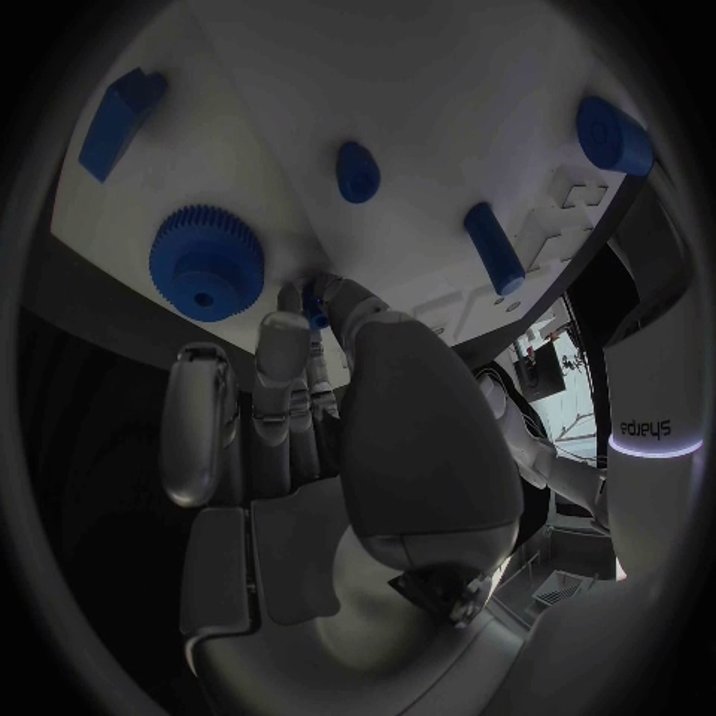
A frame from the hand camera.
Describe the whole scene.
A grey robot hand with several fingers reaches towards a pale surface and holds a small blue part at its fingertips. Several other blue parts of different shapes sit on the surface. A white robot part with a glowing ring is on the right, with more equipment behind it.
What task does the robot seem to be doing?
The robot hand seems to be picking up or placing a small blue part on a pale work surface.
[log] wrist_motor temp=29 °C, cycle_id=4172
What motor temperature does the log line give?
29 °C
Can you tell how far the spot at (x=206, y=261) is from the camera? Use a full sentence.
From where the picture was taken, the spot at (x=206, y=261) is about 69 mm away.
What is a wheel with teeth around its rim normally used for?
Passing on turning motion
